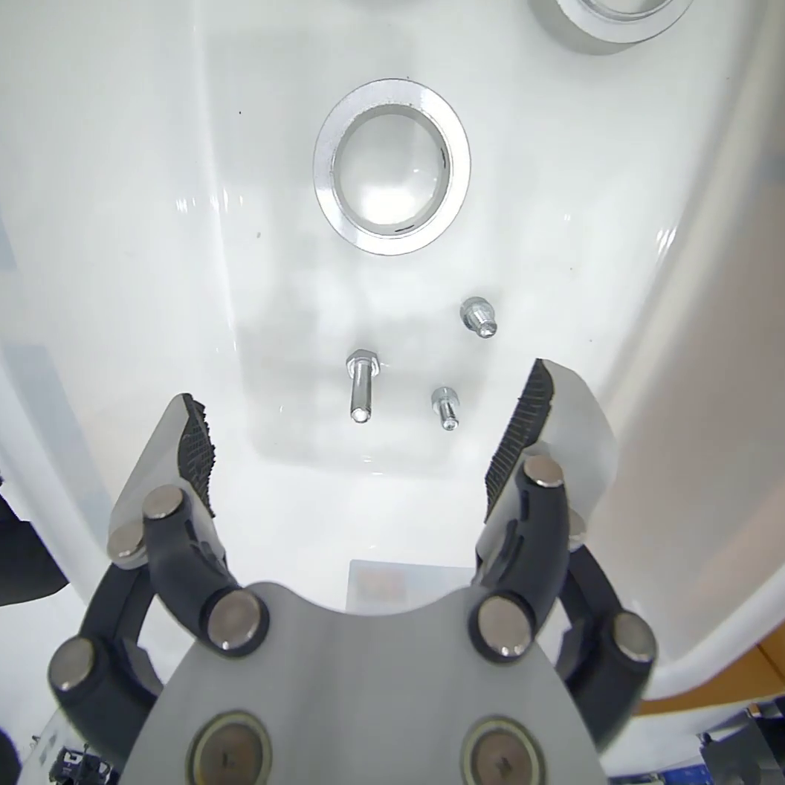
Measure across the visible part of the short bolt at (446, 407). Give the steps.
Real size ~ 2.1 cm
Edges: (443, 387), (450, 431)
Size in the image = sqrt((450 - 443)**2 + (431 - 387)**2) = 45 px
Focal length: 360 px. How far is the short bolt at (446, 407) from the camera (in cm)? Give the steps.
Depth = focal length * real size / size in the image = 360 * 2.1 / 45 = 16.8 cm
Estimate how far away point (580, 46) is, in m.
0.10
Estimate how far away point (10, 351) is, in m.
0.16
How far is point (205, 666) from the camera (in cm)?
5.2
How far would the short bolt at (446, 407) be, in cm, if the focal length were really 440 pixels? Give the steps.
Depth = focal length * real size / size in the image = 440 * 2.1 / 45 = 20.5 cm
